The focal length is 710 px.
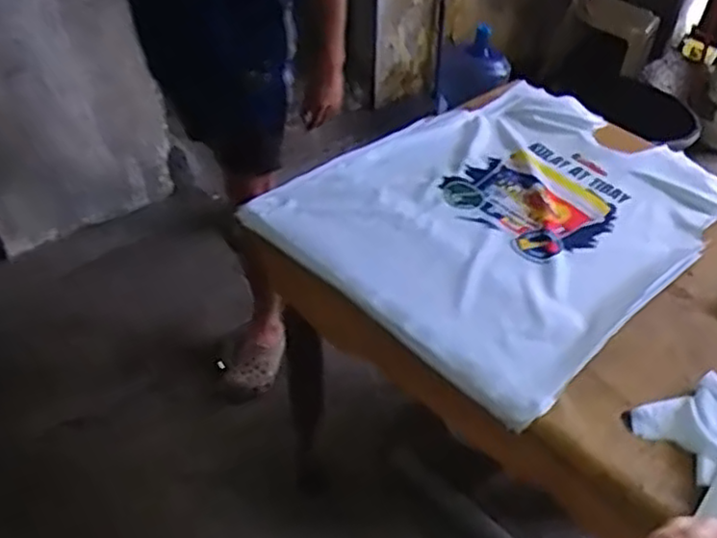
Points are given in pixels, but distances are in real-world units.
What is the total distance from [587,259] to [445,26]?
75.93 inches

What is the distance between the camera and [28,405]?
1854 millimetres

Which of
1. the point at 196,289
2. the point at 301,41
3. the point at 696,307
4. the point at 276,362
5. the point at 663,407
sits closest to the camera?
the point at 663,407

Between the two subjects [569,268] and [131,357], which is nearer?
[569,268]

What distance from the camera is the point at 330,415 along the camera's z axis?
5.375 ft

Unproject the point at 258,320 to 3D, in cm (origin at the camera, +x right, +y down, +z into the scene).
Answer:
(-25.4, 13.4, 188.8)

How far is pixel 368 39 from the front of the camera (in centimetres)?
251.3

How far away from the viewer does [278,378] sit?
5.880 feet

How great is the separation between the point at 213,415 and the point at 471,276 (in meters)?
0.967

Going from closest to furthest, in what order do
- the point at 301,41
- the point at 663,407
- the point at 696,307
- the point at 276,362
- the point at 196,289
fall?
the point at 663,407, the point at 696,307, the point at 301,41, the point at 276,362, the point at 196,289

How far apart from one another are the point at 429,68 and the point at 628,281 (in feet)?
6.586

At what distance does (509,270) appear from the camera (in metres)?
1.016

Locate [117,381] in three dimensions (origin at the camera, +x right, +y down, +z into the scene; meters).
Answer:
(-0.607, 0.287, 1.910)

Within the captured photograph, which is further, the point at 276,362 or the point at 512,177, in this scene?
the point at 276,362

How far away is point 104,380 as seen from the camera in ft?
6.259

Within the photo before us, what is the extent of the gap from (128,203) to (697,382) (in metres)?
1.753

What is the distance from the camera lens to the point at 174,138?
7.116ft

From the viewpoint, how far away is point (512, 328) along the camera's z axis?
0.914m

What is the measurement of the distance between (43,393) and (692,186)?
158.8 cm

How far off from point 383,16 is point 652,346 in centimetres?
187.2

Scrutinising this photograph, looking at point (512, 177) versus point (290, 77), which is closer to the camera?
point (512, 177)

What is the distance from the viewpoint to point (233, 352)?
1903mm

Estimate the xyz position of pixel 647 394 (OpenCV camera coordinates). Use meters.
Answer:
(0.362, 0.157, 0.863)
